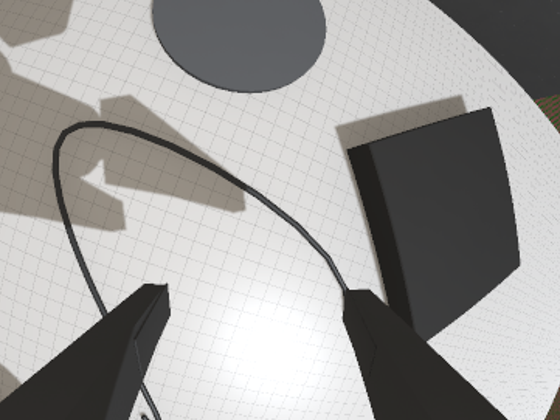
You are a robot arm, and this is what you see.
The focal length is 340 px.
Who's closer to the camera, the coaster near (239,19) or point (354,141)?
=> the coaster near (239,19)
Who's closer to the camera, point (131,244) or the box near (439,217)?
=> point (131,244)
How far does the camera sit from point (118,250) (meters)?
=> 0.15 meters
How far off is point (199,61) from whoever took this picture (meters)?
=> 0.16 meters
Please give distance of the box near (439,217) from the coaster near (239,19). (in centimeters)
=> 16 centimeters
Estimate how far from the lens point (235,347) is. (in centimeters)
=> 18 centimeters
